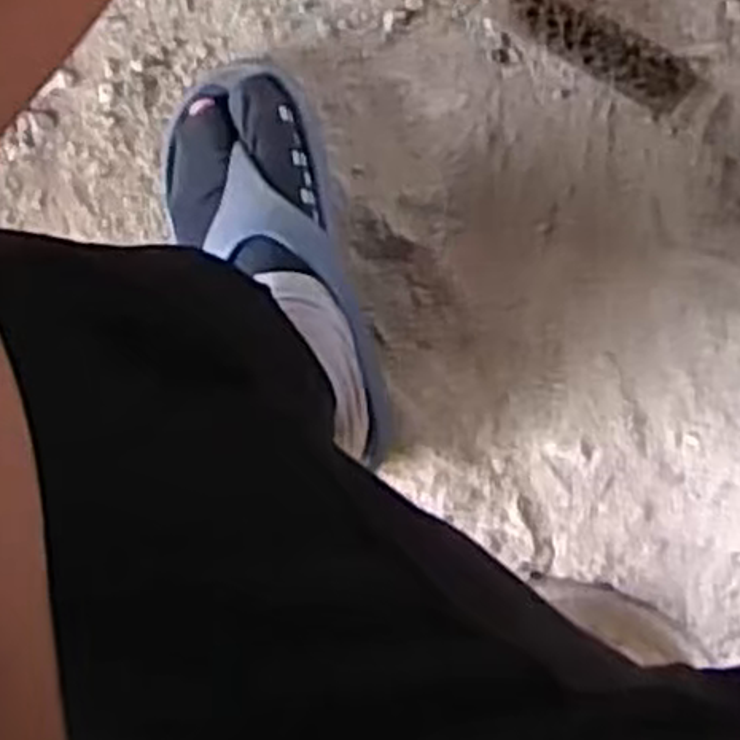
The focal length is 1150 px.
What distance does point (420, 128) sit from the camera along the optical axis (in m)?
0.666

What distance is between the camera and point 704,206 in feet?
2.169

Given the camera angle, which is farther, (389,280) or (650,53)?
(389,280)

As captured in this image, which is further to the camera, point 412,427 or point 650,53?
point 412,427

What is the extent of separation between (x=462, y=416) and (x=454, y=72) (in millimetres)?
204

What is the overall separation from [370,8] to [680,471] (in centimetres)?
32.8

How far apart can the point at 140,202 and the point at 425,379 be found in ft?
0.683

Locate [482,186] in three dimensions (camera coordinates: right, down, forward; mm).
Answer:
(66, -108, 673)

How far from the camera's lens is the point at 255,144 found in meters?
0.633

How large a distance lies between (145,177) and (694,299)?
1.107 ft

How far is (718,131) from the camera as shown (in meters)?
0.627

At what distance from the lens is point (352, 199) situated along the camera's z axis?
0.673 metres

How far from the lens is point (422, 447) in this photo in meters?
0.707

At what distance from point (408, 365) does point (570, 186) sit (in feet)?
0.466

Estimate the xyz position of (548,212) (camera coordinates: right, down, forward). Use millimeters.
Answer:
(104, -93, 672)

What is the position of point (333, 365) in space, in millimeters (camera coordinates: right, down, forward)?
(-20, -3, 605)

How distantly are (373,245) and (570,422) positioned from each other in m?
0.158

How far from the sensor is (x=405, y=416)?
2.309ft

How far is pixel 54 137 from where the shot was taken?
0.703m

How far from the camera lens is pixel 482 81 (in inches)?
25.98

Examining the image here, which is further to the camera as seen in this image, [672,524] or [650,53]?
[672,524]
